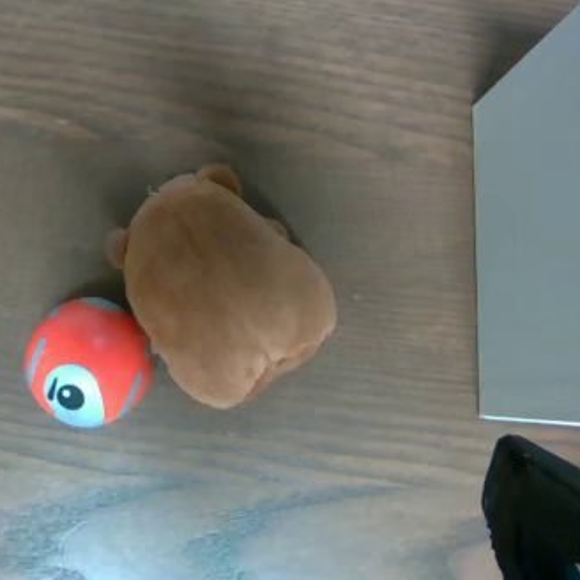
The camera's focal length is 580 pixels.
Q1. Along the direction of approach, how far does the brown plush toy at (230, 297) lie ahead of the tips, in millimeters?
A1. 128 millimeters

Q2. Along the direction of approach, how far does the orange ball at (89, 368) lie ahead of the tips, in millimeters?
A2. 129 millimeters

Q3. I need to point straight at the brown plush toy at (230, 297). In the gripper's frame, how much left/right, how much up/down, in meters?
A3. 0.010 meters to the right, then 0.041 meters down

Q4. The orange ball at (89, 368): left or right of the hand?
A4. left

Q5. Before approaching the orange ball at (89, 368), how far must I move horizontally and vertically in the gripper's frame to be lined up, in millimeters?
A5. 49 millimeters to the left, then 76 millimeters down

